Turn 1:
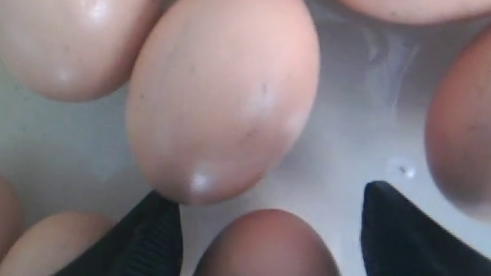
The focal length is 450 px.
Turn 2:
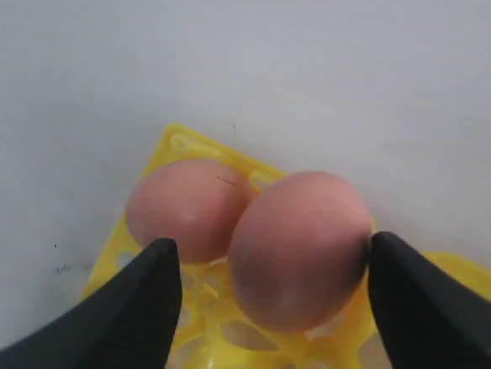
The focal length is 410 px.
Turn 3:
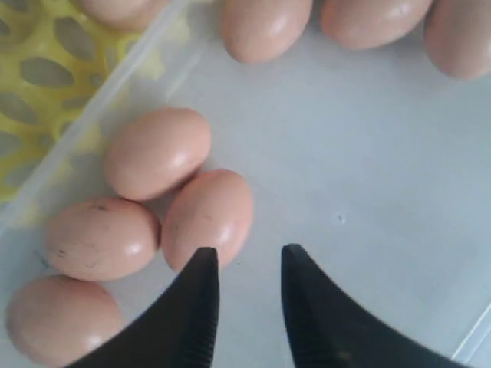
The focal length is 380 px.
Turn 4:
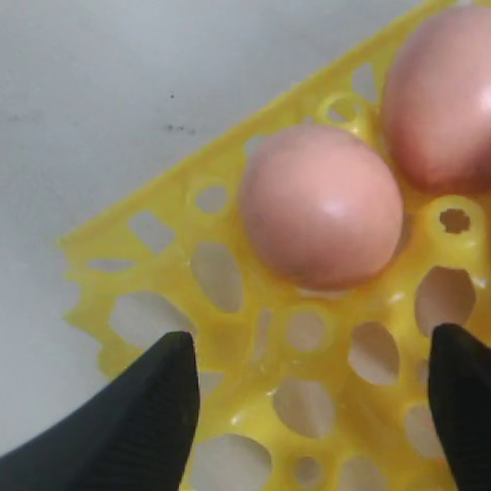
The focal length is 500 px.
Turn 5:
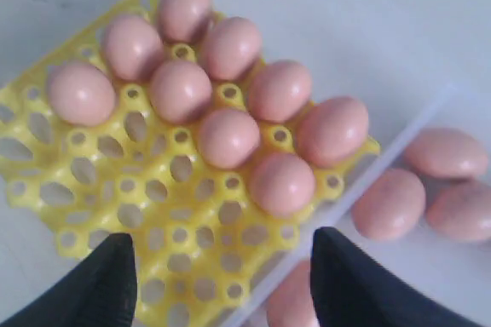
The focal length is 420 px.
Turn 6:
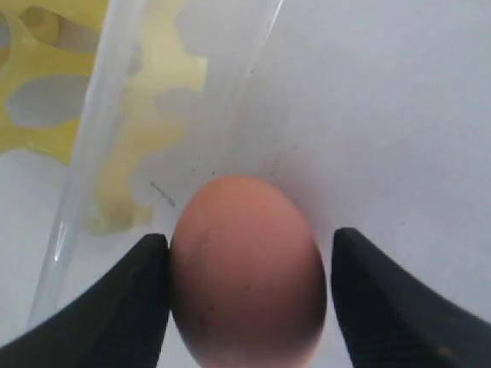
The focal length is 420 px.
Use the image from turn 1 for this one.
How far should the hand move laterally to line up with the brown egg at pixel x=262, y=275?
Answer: 0.2cm left
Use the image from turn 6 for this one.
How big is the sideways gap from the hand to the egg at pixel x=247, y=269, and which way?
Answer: 0.1cm left
